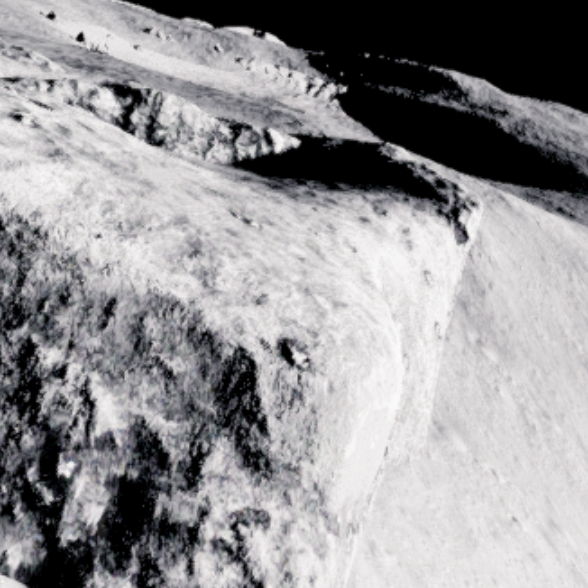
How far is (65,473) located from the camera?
5.42 metres

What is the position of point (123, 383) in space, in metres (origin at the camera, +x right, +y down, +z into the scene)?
(-1.89, 0.98, 6.13)

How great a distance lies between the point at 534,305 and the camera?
41.8 metres

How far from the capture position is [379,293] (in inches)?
483

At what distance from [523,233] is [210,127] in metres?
39.5

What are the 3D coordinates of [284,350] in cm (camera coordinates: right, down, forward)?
(-15, 70, 706)

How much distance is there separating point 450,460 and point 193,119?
14.7 m

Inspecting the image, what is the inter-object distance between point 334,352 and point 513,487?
1637 centimetres

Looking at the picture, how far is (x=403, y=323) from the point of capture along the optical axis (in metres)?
14.5

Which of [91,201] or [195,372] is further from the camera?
[91,201]

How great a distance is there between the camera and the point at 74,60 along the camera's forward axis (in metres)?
61.3

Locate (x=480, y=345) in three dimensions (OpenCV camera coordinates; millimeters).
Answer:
(10018, 2894, 32902)

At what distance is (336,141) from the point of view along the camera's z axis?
81.5ft

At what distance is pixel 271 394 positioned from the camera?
6.71 m

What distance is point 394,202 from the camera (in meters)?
19.0

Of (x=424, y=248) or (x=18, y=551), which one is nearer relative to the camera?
(x=18, y=551)

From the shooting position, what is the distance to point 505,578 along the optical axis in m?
13.6

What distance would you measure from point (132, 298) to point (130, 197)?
6.91ft

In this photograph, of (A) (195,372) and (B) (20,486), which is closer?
(B) (20,486)

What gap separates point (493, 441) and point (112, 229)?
2103 cm

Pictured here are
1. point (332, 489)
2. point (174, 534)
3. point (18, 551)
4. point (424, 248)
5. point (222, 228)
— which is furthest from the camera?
point (424, 248)

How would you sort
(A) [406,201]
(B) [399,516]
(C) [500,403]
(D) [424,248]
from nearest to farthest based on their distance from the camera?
(B) [399,516] < (D) [424,248] < (A) [406,201] < (C) [500,403]

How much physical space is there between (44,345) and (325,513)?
3.83 metres
